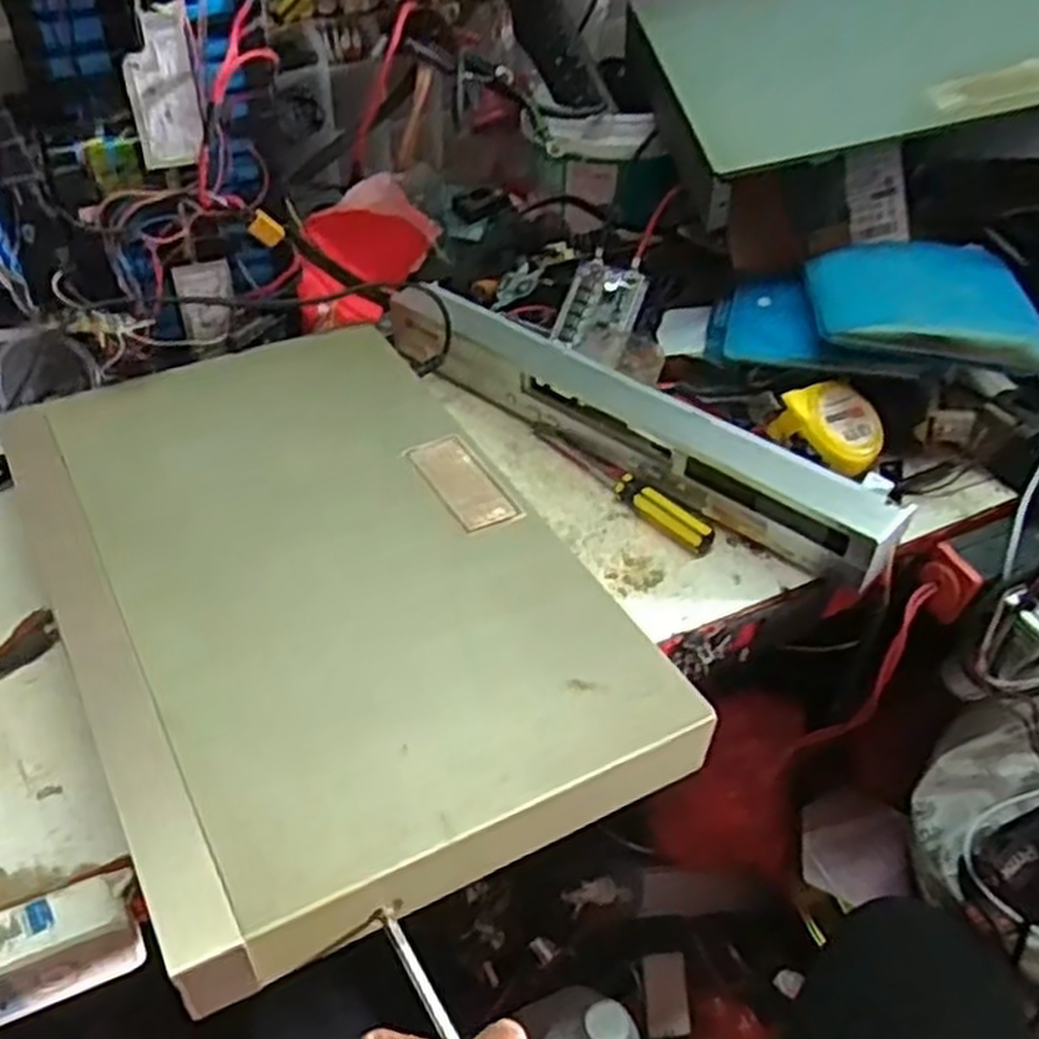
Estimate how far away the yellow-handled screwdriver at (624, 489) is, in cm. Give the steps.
Opposite edges: (536, 431), (710, 549)
True span across the view ≈ 14.5 cm
Span in pixels = √((710 − 536)² + (549 − 431)²) = 210 px
Focal length ≈ 910 px
Depth = focal length × true span / span in pixels = 910 × 14.5 / 210 = 62.8 cm
